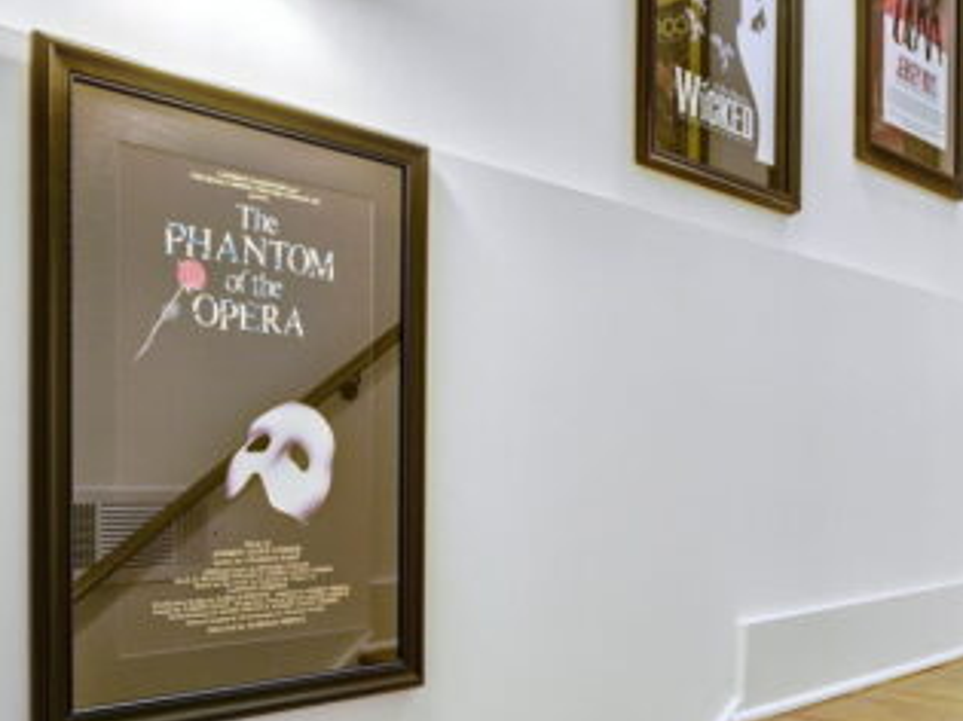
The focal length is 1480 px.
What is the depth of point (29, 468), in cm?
192.2
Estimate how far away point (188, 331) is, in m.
2.065
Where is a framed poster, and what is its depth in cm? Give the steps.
Pixel: (218, 404)
Edge pixels: (206, 87), (230, 716)
Size in pixels = √((230 - 206)² + (716 - 87)²) = 629 px
Physical size ≈ 89.3 cm
Depth = focal length × physical size / size in pixels = 1480 × 89.3 / 629 = 210.1 cm
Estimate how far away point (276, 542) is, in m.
2.169
